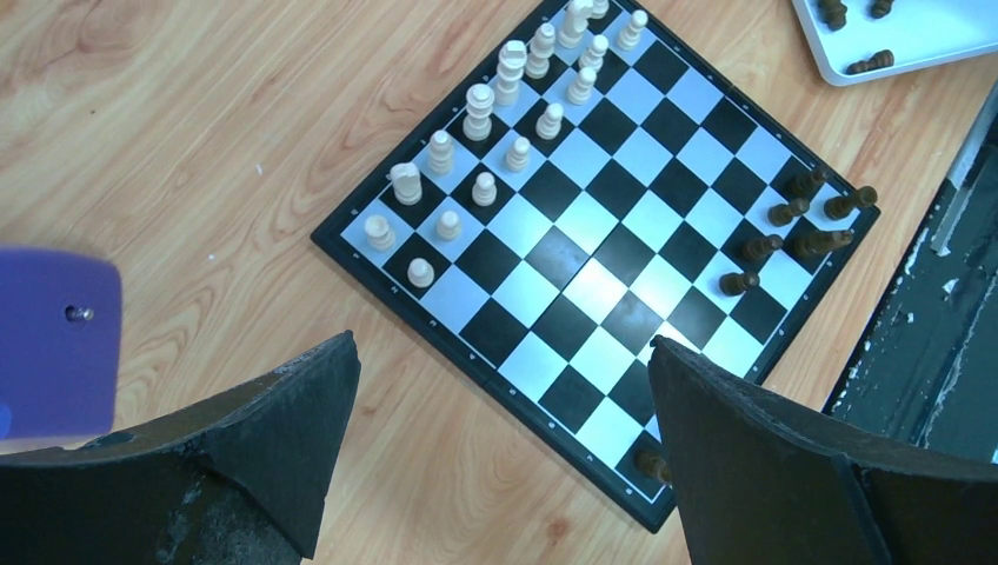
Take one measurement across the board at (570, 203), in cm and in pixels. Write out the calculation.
Actual size ≈ 28.2 cm
Opposite edges: (446, 97), (767, 373)
Size in the image = √((767 − 446)² + (373 − 97)²) = 423 px
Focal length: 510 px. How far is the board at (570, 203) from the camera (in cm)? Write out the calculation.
Depth = focal length × actual size ÷ size in the image = 510 × 28.2 ÷ 423 = 34.0 cm
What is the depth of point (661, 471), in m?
0.316
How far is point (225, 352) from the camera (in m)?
0.314
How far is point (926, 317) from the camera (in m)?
0.376
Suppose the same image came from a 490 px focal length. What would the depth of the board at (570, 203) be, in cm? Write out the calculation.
Depth = focal length × actual size ÷ size in the image = 490 × 28.2 ÷ 423 = 32.7 cm
